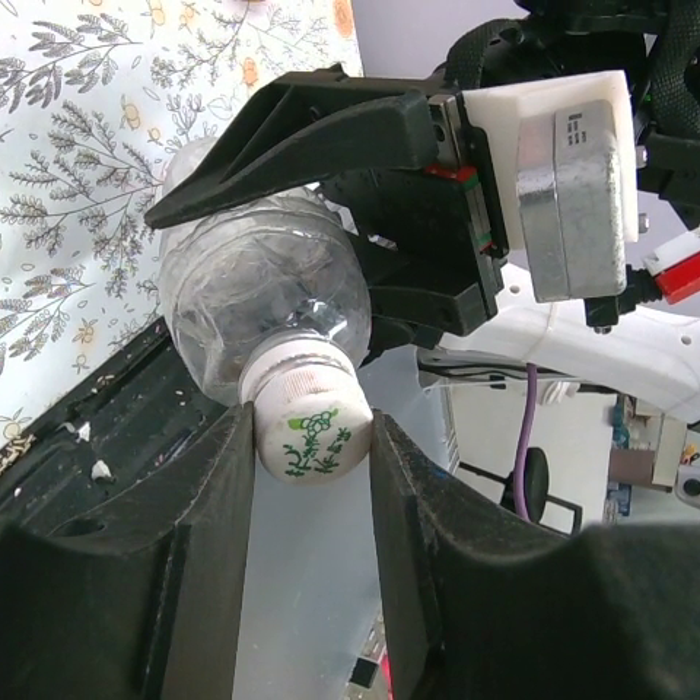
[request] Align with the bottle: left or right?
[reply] left
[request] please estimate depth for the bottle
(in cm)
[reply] 17
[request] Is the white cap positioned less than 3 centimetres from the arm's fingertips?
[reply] yep
